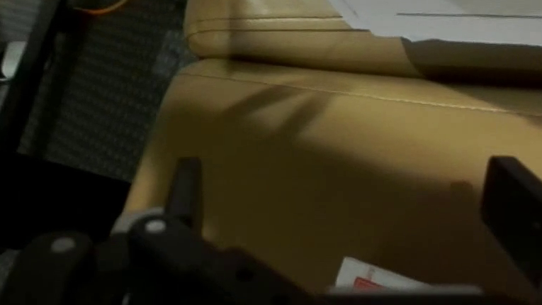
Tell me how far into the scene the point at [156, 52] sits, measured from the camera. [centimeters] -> Around 108.6 centimeters.
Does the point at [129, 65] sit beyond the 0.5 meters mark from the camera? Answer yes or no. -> Yes.
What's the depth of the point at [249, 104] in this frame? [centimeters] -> I'd estimate 32.4 centimeters.
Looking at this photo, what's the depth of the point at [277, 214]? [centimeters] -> About 28.6 centimeters from the camera.
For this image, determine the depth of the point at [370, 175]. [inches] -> It's about 10.4 inches away.
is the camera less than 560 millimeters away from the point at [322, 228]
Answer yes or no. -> Yes.
